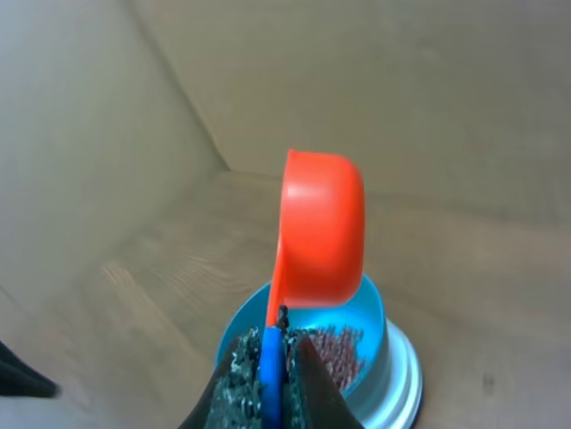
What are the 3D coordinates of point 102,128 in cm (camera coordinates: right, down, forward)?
(-42.7, -20.2, 89.9)

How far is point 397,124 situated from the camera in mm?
507

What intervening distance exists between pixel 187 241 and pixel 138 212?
0.232 meters

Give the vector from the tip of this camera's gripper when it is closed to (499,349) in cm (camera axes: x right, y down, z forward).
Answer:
(20.0, 9.2, 26.4)

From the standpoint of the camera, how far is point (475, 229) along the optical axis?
49.2cm

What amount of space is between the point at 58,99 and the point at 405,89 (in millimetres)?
748

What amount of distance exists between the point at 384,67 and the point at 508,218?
0.791ft

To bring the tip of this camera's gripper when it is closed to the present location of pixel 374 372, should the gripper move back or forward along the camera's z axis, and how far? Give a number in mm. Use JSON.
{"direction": "forward", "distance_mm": 206}

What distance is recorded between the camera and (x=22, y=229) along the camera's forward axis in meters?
0.861

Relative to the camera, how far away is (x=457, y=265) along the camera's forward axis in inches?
18.15

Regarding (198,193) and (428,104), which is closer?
(428,104)

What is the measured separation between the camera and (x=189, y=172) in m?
1.055

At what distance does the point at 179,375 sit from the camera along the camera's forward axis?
0.524 m

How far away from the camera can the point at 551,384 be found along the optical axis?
0.316 metres

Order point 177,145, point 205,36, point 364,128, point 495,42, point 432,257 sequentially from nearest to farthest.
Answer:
point 495,42, point 432,257, point 364,128, point 205,36, point 177,145

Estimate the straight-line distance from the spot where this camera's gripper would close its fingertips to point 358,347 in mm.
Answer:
307

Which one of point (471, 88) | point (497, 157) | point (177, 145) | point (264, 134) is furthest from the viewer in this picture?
point (177, 145)

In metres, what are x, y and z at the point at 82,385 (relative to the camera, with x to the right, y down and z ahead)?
(-0.321, 0.270, 0.607)

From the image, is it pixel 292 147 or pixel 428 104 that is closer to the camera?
pixel 428 104

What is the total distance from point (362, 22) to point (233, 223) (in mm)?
491

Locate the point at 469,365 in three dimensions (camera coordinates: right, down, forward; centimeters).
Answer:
(17.2, 14.1, 36.0)

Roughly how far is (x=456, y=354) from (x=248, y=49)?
1.749ft

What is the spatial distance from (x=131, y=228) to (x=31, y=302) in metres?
0.281

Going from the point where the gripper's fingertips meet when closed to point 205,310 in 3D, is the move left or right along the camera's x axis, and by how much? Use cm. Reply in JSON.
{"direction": "left", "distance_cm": 12.8}

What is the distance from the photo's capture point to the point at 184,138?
101.8 centimetres

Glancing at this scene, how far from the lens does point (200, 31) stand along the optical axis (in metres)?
0.705
